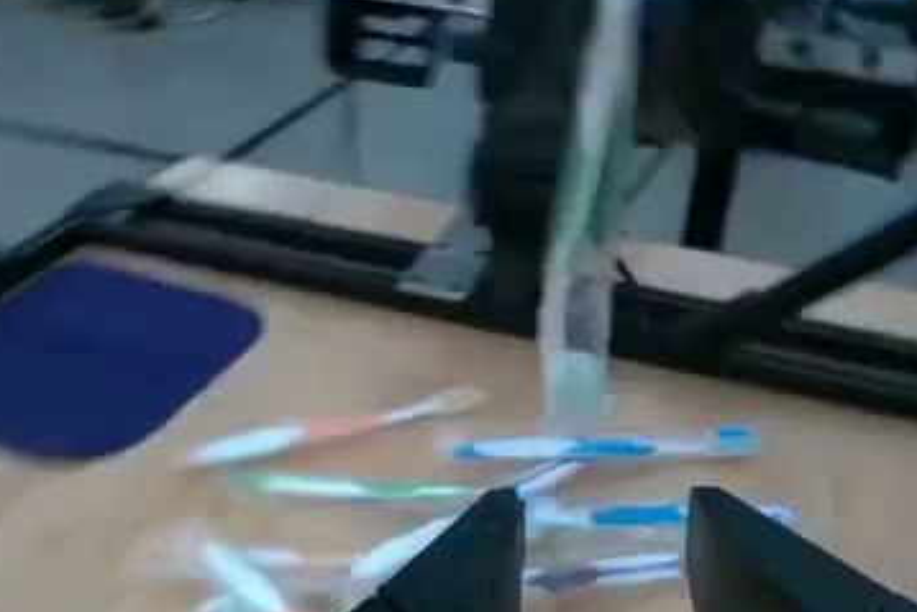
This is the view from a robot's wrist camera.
| sideways alignment to the toothbrush seen at 277,439 (meters) | 0.157 left |
| measured depth of the toothbrush seen at 277,439 (meters) | 0.497 |
